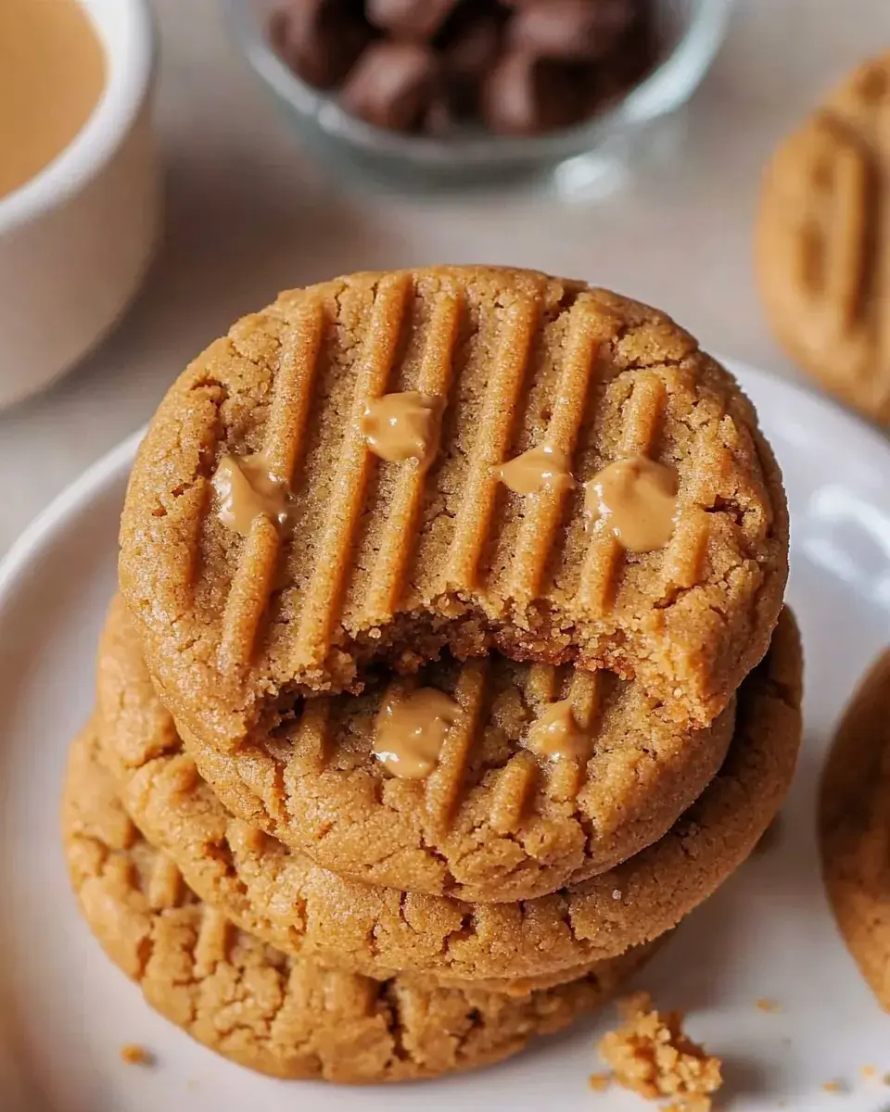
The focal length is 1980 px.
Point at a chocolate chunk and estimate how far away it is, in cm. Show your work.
Pixel: (533, 94)
Opposite edges: (482, 100), (586, 89)
Size in the image = √((586 - 482)² + (100 - 89)²) = 105 px
Actual size ≈ 1.6 cm
Distance from the camera = focal length · actual size / size in the image = 1980 · 1.6 / 105 = 30.2 cm
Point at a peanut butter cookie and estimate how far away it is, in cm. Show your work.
Pixel: (457, 923)
Opposite edges: (190, 884), (763, 828)
Size in the image = √((763 - 190)² + (884 - 828)²) = 576 px
Actual size ≈ 6.3 cm
Distance from the camera = focal length · actual size / size in the image = 1980 · 6.3 / 576 = 21.7 cm
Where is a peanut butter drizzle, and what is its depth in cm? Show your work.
Pixel: (634, 502)
Opposite edges: (603, 468), (668, 540)
Size in the image = √((668 - 603)² + (540 - 468)²) = 97 px
Actual size ≈ 1.0 cm
Distance from the camera = focal length · actual size / size in the image = 1980 · 1.0 / 97 = 20.4 cm
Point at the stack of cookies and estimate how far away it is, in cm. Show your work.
Pixel: (430, 673)
Opposite edges: (252, 1062), (603, 295)
Size in the image = √((603 - 252)² + (1062 - 295)²) = 843 px
Actual size ≈ 8.9 cm
Distance from the camera = focal length · actual size / size in the image = 1980 · 8.9 / 843 = 20.9 cm
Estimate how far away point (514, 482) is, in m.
0.206
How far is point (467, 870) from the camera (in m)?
0.200
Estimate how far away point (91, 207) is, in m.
0.262
